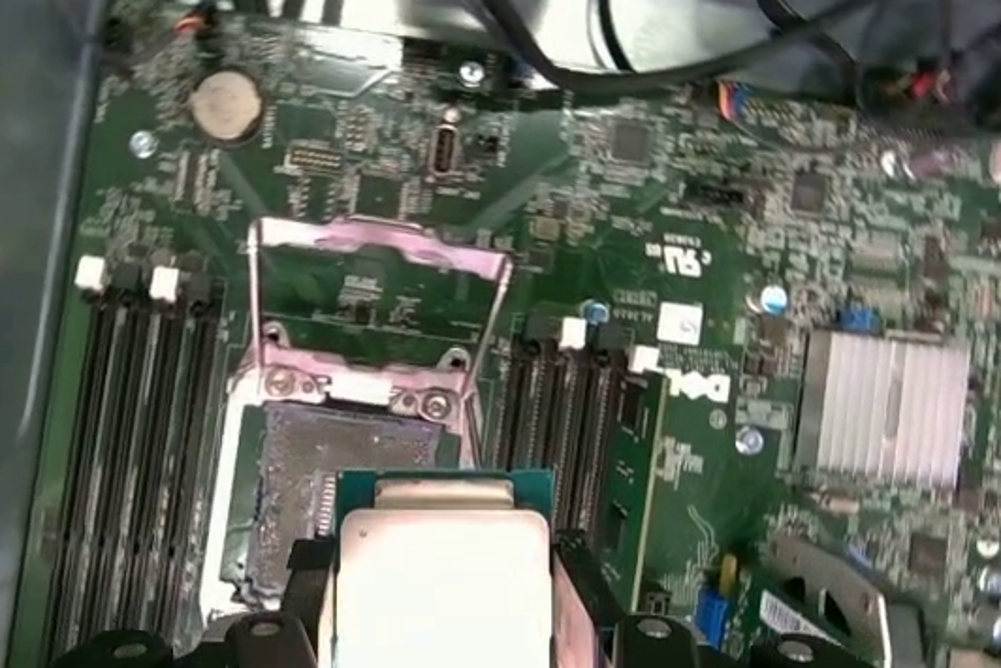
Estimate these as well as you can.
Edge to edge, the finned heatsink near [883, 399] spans 45 mm.
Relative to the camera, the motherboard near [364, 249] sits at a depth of 226 mm.
